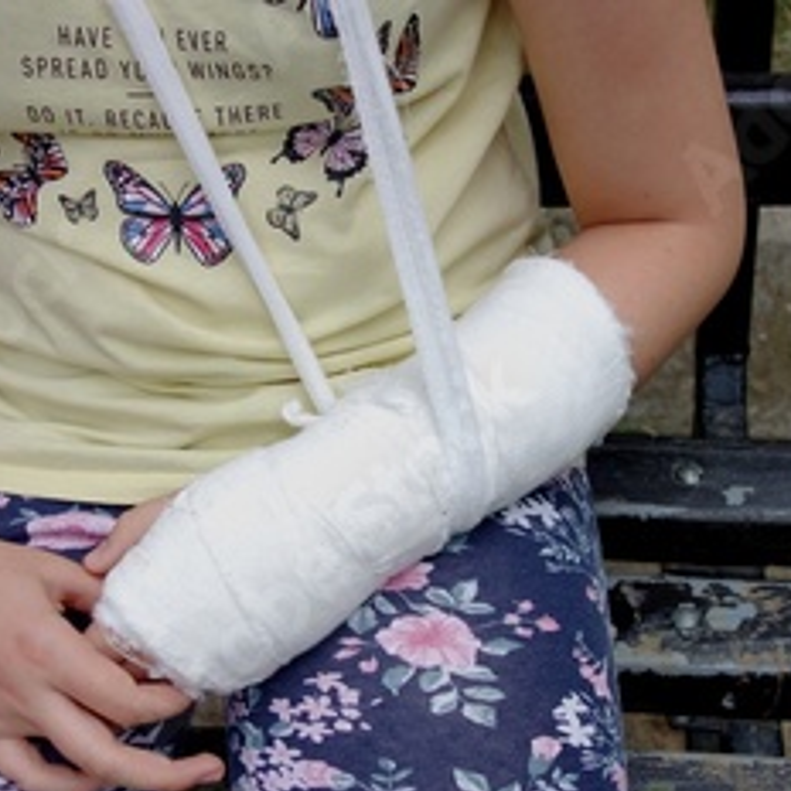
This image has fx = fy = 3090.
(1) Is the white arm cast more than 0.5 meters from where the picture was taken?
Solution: Yes
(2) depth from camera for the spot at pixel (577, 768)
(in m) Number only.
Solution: 1.127
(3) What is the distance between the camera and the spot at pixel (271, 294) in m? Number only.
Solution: 1.161
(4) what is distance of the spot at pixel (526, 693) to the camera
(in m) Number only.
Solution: 1.132
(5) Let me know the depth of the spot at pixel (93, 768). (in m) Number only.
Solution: 1.120
